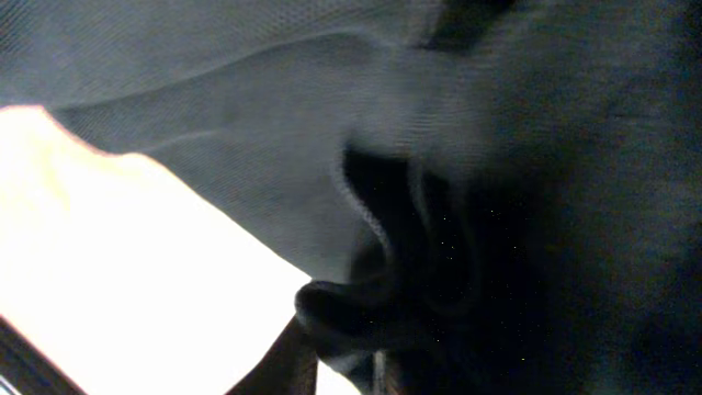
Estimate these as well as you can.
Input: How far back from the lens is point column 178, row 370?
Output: 18.1 cm
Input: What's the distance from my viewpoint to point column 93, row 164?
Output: 15.3 cm
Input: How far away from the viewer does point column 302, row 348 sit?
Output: 6.7 cm
